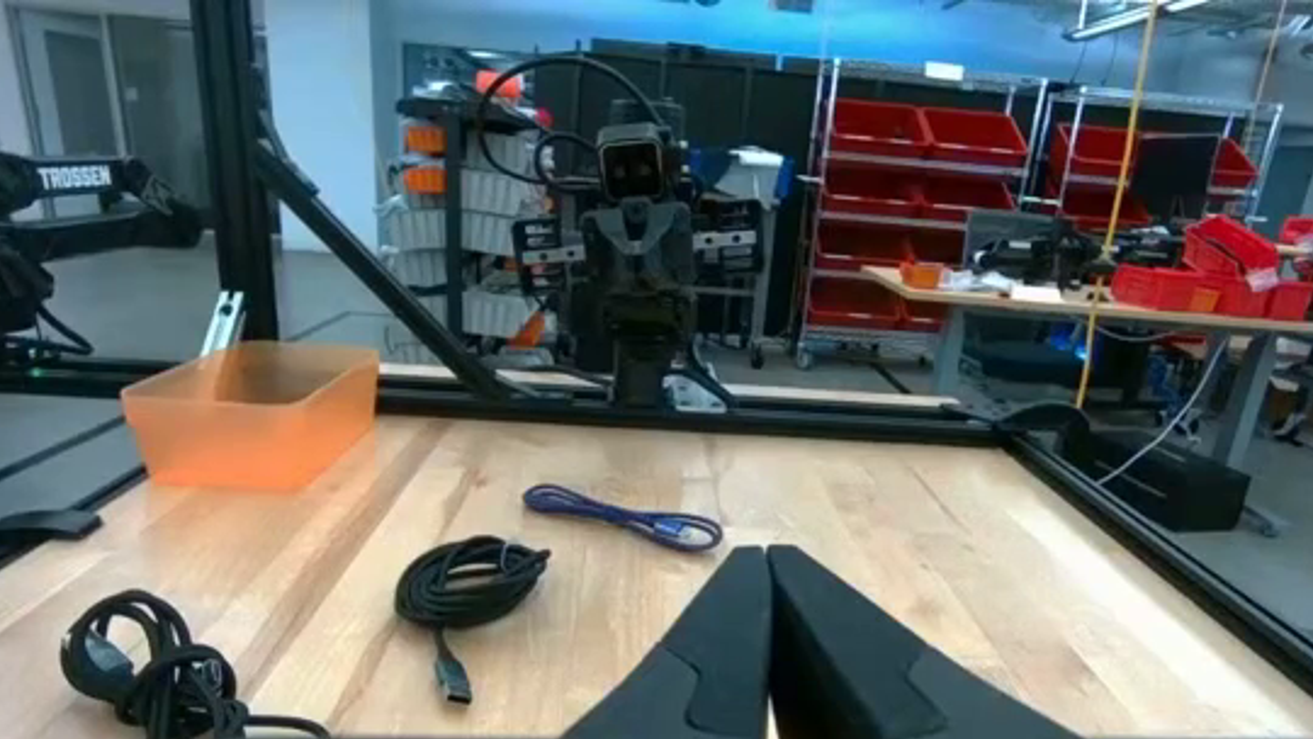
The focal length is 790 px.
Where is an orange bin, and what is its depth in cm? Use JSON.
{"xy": [246, 416], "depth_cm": 53.1}
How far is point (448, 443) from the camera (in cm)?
67.6
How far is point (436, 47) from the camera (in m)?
4.419
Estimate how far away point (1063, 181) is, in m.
4.287
